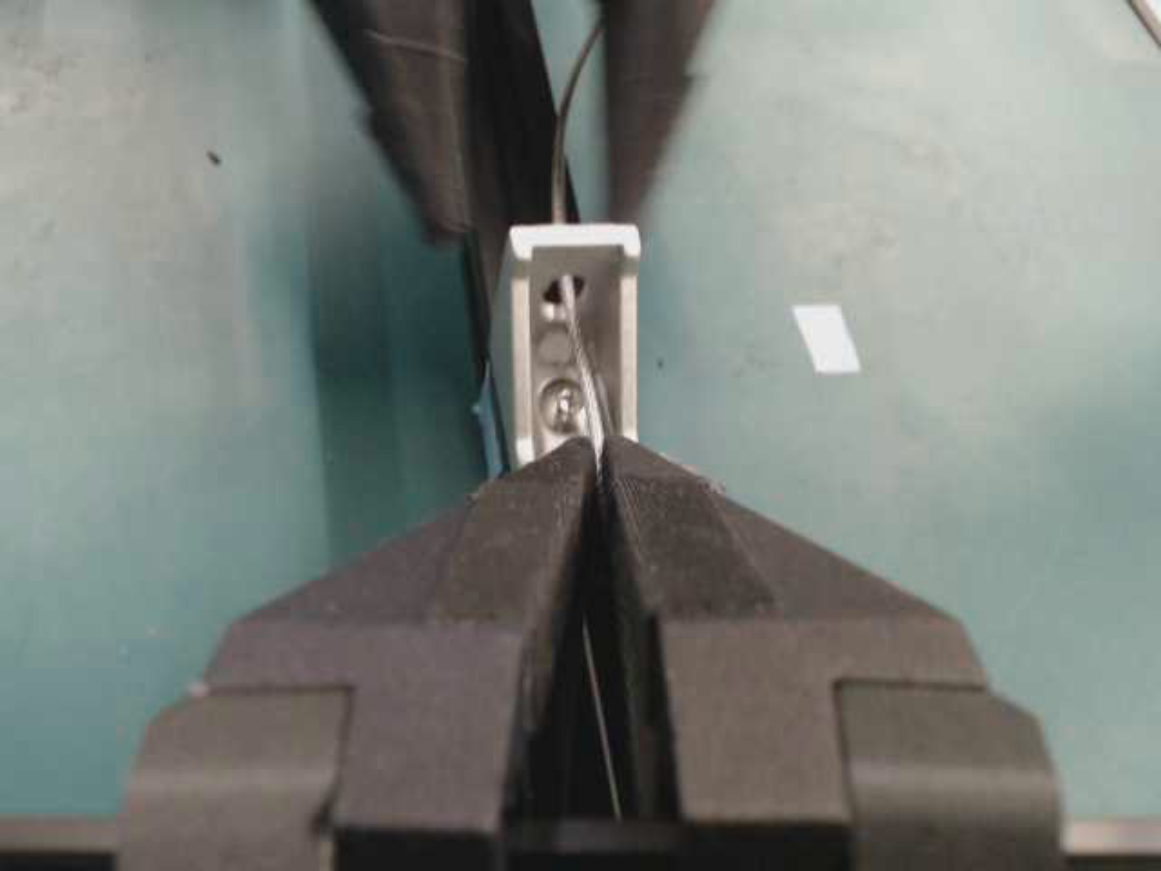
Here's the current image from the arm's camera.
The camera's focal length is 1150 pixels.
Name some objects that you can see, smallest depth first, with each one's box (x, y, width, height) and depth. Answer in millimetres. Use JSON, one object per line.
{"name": "silver metal bracket", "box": [490, 223, 150, 245], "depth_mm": 176}
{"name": "white paper piece", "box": [793, 305, 67, 69], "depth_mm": 245}

